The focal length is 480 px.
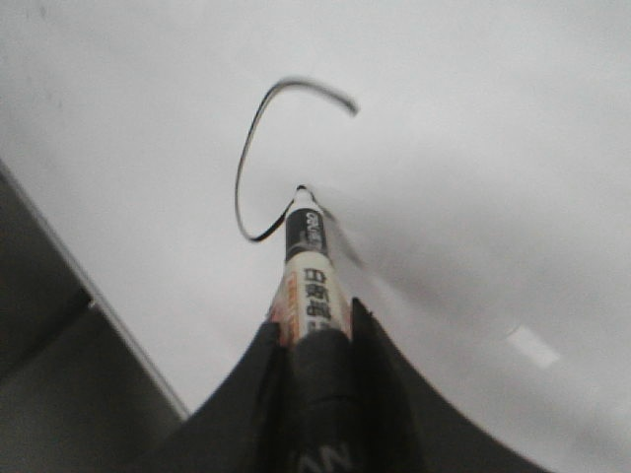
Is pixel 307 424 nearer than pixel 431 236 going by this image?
Yes

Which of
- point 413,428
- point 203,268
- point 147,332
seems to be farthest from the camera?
point 147,332

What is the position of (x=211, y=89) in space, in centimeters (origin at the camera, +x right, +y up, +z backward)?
(-4.7, 6.4, -22.8)

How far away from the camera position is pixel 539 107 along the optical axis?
0.132 metres

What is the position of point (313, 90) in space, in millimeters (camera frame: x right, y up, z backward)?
(0, 51, -185)

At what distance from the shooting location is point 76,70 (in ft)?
1.043

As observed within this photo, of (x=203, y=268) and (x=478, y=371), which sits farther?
(x=203, y=268)

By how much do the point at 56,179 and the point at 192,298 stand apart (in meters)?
0.193

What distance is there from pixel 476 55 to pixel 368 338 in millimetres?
89

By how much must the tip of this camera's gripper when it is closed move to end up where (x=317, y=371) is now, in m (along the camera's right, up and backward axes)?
(-0.002, 0.006, 0.029)

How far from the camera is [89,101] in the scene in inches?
12.58

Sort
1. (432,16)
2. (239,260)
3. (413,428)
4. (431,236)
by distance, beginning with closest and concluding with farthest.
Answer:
1. (413,428)
2. (432,16)
3. (431,236)
4. (239,260)

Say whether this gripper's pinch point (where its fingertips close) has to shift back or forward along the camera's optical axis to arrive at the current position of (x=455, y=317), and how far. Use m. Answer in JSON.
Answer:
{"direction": "forward", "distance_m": 0.057}

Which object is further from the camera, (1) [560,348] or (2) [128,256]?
(2) [128,256]

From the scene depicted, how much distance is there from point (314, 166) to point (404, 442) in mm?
143

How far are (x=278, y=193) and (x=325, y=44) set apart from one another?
0.231 feet

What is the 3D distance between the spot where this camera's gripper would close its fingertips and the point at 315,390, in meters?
0.035

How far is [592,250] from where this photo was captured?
13.4 centimetres

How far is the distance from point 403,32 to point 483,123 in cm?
3.8

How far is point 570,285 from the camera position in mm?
142

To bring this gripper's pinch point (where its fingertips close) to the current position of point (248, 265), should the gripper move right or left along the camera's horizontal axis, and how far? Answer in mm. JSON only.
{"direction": "left", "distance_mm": 36}

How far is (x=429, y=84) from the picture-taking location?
15.1 cm

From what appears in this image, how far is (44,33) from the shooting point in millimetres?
334

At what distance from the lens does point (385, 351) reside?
0.297 ft

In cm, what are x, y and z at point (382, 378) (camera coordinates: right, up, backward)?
(1.2, -2.6, -8.3)

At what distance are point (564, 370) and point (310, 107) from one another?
0.125 m

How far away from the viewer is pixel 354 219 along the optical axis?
0.630 ft
